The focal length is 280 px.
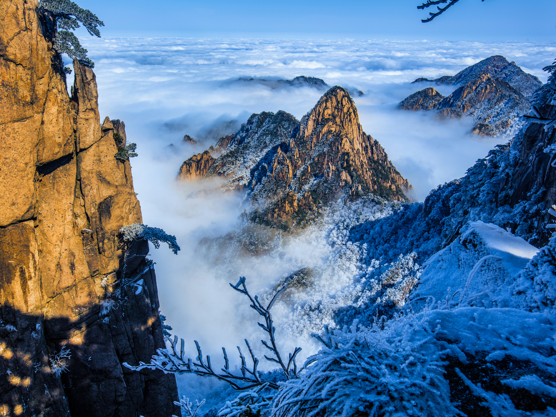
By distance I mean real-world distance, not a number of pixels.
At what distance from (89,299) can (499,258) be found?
13699 mm

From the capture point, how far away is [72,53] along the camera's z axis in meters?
9.86

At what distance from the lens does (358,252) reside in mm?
48407

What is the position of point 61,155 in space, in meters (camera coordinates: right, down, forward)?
(-8.14, -1.98, 9.95)

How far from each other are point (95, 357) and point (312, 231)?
49.6 meters

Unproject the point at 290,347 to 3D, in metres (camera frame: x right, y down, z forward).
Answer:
(1.70, 19.18, 38.34)

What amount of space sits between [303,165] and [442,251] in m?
62.0

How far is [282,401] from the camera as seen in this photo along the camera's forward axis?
2.16m

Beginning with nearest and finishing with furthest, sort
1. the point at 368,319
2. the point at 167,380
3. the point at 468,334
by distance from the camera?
the point at 468,334 → the point at 167,380 → the point at 368,319

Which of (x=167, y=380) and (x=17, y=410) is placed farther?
(x=167, y=380)

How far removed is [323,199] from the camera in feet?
202

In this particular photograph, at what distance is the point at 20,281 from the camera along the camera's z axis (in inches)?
352

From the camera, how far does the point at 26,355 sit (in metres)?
9.13

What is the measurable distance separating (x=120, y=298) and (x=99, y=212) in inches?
161

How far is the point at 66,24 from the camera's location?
9.57 m

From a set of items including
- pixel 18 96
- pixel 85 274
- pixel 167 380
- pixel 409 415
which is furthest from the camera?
pixel 167 380

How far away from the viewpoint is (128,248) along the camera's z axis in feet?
41.6

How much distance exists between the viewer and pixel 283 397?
220cm

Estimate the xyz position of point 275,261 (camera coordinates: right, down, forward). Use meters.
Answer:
(-0.63, 11.02, 57.79)

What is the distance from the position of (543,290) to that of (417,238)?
32020 mm

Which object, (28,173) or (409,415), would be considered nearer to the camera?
(409,415)

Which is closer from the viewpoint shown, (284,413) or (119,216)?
(284,413)

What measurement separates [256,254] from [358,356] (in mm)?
59447
